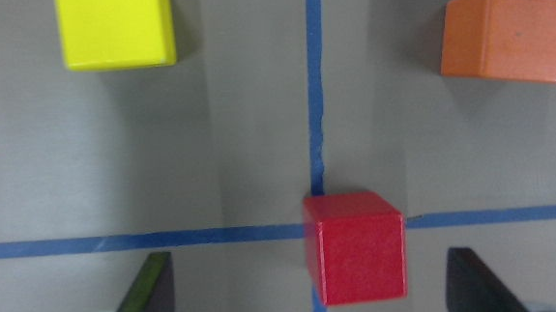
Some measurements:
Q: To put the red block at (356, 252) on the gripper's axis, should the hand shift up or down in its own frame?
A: Down.
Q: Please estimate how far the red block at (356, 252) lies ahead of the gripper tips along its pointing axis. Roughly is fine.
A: 8 cm.
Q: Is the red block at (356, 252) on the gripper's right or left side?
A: Right.
